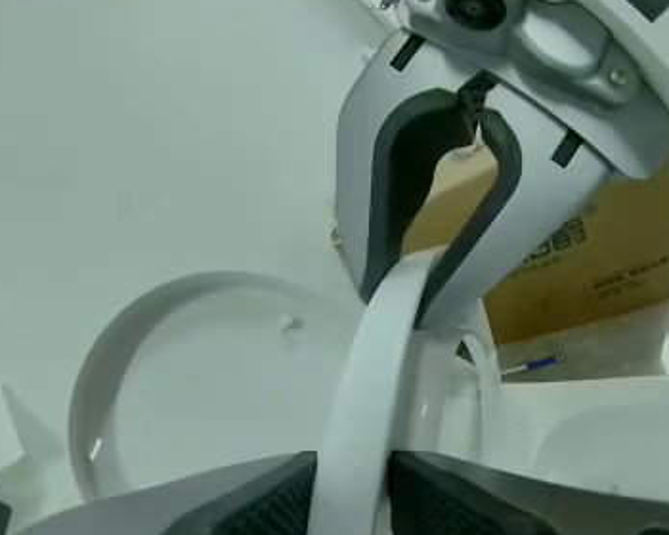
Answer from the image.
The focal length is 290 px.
Q: What distance separates point column 593, row 214 from the camera? (in inches) Reply in plain English.
A: It's roughly 19.0 inches from the lens.
Q: Kindly provide the distance between point column 367, row 446 and point column 381, row 369. (in inches) Reply in plain English.
A: I'd say 1.1 inches.
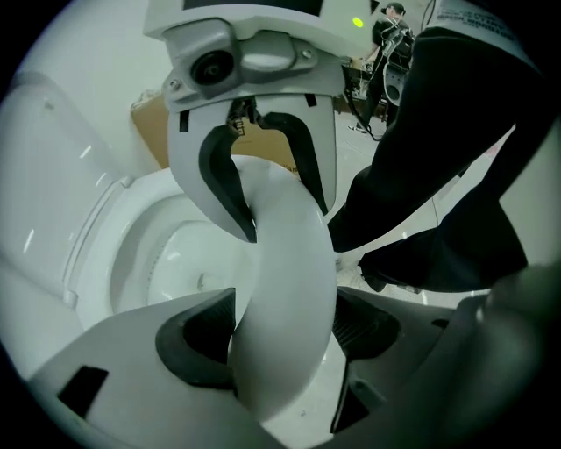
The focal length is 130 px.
Q: What distance separates point column 269, row 192 from the camera? (in inches) Reply in plain English.
A: It's roughly 4.0 inches from the lens.
Q: Kindly provide the distance between point column 264, row 131 and point column 269, row 192. (in inches) Reply in plain English.
A: I'd say 19.5 inches.
